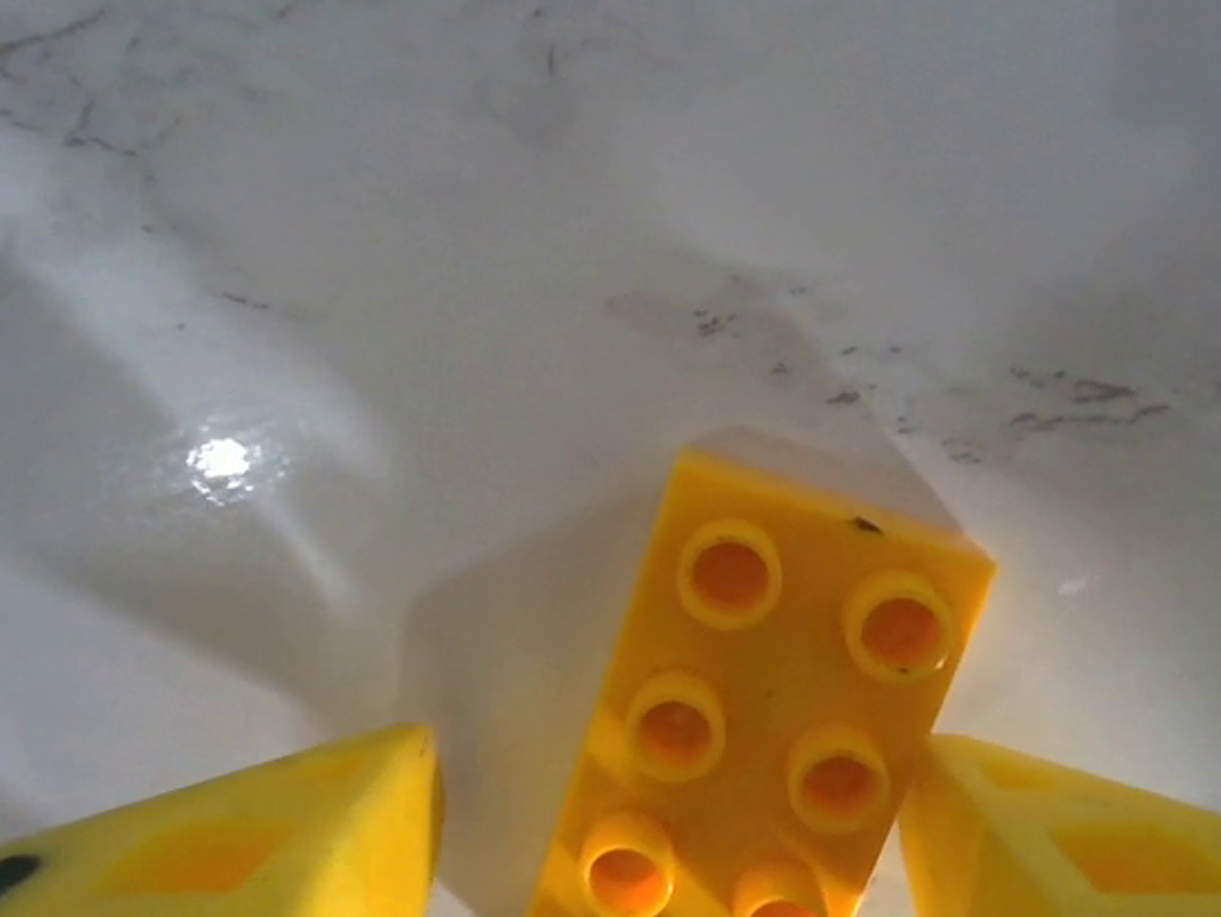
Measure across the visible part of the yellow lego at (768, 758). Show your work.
True size ~ 3.1 cm
Opposite edges: (595, 700), (900, 803)
Apparent size = sqrt((900 - 595)**2 + (803 - 700)**2) = 322 px
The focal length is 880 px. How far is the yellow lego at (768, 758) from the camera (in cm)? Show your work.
Depth = focal length * true size / apparent size = 880 * 3.1 / 322 = 8.5 cm
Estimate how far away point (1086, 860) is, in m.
0.071
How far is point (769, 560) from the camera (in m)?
0.080
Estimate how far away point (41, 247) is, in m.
0.090
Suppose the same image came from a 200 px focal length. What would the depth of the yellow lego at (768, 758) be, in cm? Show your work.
Depth = focal length * true size / apparent size = 200 * 3.1 / 322 = 1.9 cm
